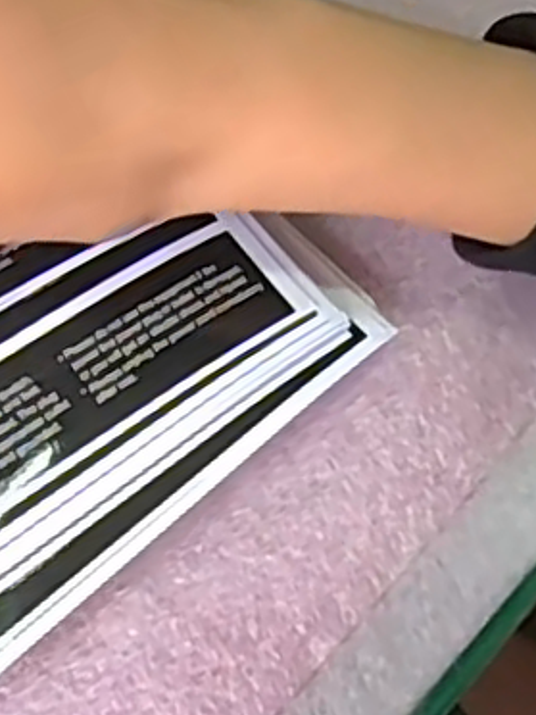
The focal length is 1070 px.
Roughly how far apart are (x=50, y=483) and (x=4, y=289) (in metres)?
0.042

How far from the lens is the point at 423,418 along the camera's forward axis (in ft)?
0.840

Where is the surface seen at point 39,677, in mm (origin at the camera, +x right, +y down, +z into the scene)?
(-48, 66, 228)

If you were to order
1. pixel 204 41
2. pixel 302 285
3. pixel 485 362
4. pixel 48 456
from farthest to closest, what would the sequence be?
pixel 485 362 > pixel 302 285 > pixel 48 456 > pixel 204 41

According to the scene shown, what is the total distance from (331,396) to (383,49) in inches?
3.24

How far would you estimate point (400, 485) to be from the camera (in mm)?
250

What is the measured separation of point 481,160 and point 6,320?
103 millimetres

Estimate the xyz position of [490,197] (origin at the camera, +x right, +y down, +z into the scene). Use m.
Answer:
(0.046, -0.033, 0.223)

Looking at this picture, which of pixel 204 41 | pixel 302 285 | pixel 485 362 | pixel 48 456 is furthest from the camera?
pixel 485 362

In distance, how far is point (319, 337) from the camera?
0.239 meters

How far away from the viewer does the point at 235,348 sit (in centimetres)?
23.2

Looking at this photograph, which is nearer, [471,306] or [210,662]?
[210,662]

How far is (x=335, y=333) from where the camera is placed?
0.788ft

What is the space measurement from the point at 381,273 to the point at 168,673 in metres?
0.110

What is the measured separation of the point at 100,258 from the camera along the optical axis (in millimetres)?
230

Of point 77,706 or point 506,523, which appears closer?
point 77,706

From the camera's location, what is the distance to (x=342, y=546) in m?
0.242

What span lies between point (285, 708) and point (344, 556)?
3.3 cm

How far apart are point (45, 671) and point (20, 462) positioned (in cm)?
4.7

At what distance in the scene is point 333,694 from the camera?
23.7 centimetres

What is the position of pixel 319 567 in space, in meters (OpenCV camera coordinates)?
(0.011, 0.045, 0.240)

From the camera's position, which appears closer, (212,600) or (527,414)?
(212,600)

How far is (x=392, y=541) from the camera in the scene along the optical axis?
24.7 centimetres
